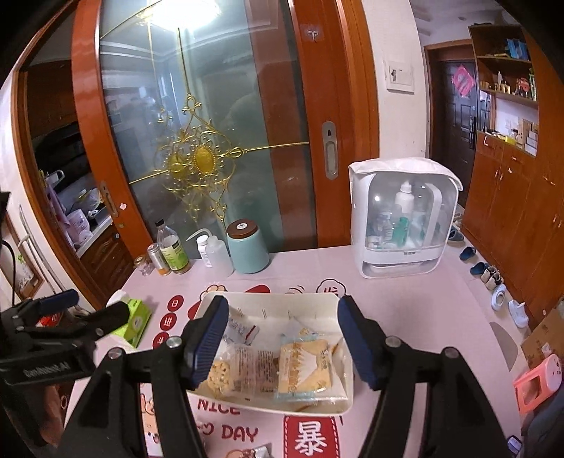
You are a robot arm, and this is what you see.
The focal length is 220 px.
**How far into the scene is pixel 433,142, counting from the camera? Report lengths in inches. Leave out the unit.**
86.1

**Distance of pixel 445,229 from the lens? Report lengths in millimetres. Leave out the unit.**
417

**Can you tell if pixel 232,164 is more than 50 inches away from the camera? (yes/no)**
no

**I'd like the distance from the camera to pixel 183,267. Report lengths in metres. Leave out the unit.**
0.660

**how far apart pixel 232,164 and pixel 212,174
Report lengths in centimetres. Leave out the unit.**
6.8

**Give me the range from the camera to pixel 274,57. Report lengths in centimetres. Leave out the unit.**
39.8

